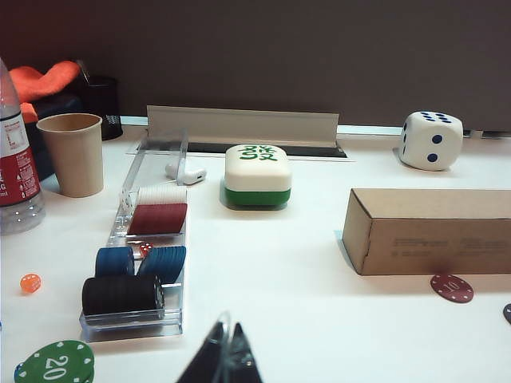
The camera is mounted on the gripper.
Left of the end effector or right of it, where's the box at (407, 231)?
Right.
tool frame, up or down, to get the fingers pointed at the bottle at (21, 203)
Down.
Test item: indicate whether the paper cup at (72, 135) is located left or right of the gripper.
Left.
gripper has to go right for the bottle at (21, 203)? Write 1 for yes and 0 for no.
0
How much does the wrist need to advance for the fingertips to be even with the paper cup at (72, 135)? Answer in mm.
Around 344 mm.
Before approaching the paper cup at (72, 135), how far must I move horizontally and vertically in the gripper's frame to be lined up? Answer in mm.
Left: 220 mm, then down: 71 mm.
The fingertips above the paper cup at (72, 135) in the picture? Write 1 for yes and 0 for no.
0.
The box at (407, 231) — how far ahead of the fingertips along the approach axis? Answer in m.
Around 0.223 m.
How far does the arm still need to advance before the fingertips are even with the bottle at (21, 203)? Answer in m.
Around 0.270 m.
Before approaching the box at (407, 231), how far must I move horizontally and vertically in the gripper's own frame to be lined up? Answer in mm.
Right: 146 mm, then down: 122 mm.
